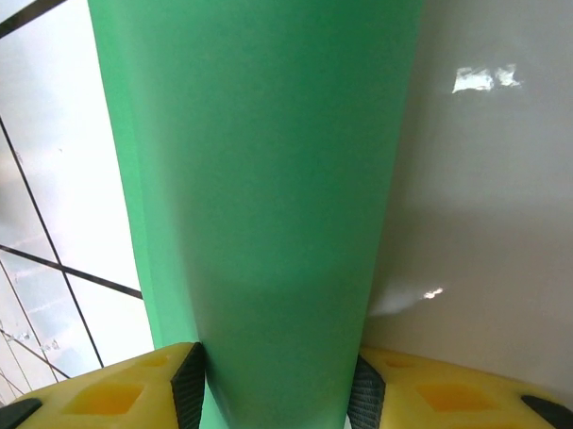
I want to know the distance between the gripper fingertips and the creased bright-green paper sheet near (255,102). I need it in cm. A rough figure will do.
approximately 6 centimetres
